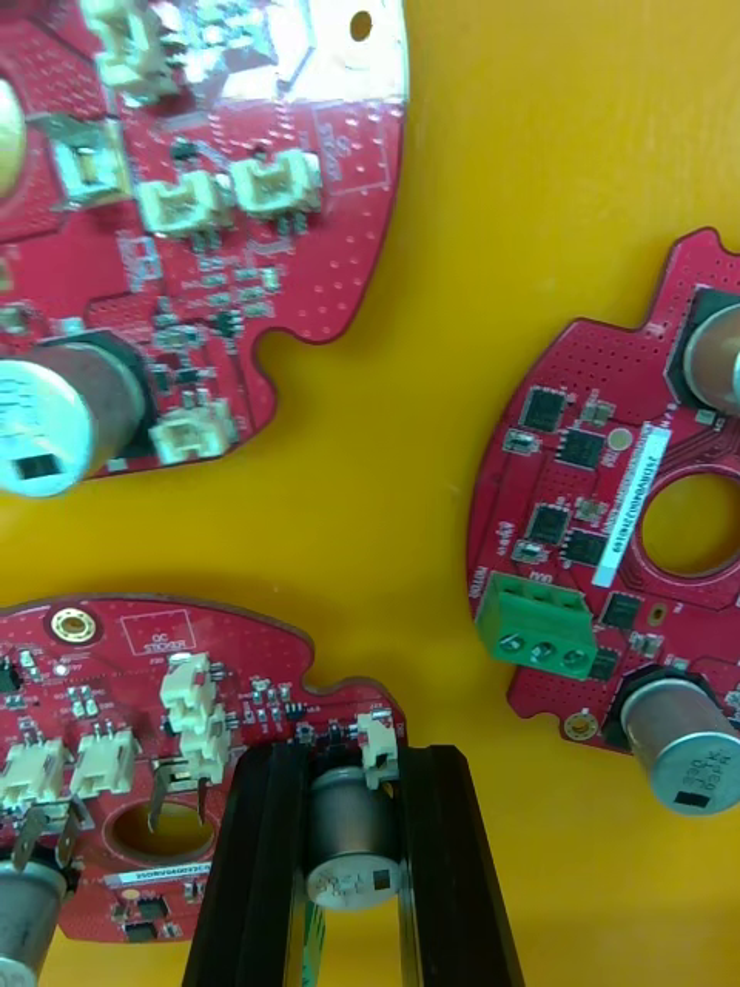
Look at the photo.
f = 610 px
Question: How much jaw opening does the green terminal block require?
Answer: 1.9 cm

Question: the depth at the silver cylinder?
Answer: 8.7 cm

